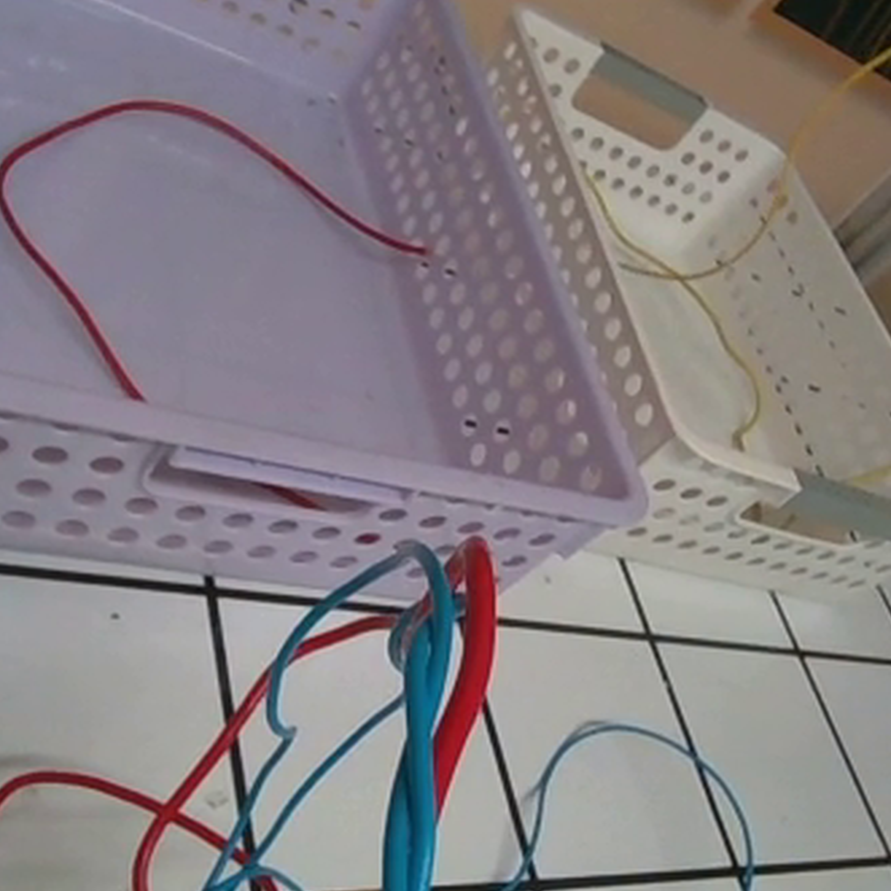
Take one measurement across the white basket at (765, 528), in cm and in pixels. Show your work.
True span ≈ 31.9 cm
Edge pixels: (512, 29), (831, 596)
Apparent span = √((831 - 512)² + (596 - 29)²) = 651 px
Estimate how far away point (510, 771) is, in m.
0.365
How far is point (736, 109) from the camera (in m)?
0.743
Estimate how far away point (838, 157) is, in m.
0.807
